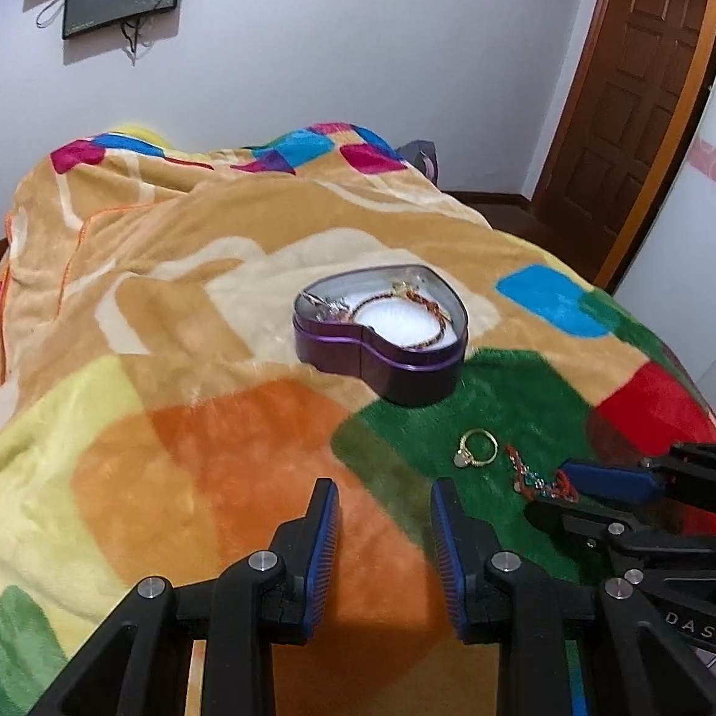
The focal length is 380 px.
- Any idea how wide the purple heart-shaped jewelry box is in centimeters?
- 9.6 centimeters
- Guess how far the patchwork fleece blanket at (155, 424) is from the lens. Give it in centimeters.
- 14.6 centimeters
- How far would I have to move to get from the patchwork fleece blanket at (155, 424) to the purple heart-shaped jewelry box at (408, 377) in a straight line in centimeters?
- 12.4 centimeters
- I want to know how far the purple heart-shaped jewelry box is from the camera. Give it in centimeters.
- 19.1 centimeters
